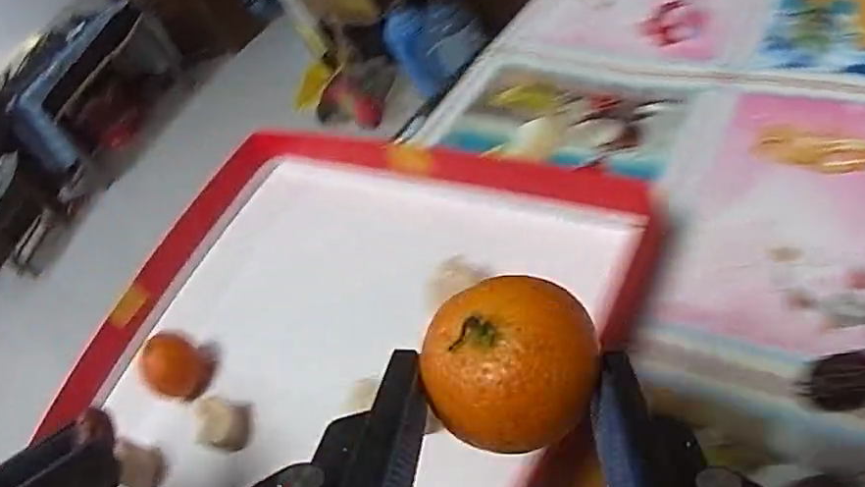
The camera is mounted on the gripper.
The orange width?
3.5 centimetres
distance from camera to the bench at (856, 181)?
21.2 centimetres
Give the depth of the orange relative to the camera.
10.7 centimetres
What is the Euclidean distance between the orange at (510, 359) and the bench?
17.9 centimetres
